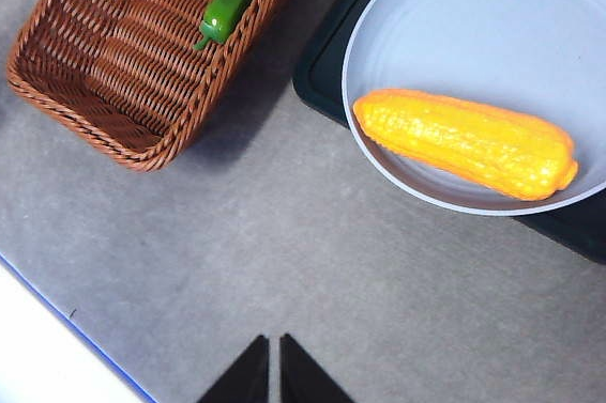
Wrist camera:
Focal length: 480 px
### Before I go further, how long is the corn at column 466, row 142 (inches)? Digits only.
5.3

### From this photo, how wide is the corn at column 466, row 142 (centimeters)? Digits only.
4.3

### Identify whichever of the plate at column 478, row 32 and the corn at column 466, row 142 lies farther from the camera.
plate

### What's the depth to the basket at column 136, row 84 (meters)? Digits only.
0.422

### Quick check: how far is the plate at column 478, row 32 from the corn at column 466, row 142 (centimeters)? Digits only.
10.7

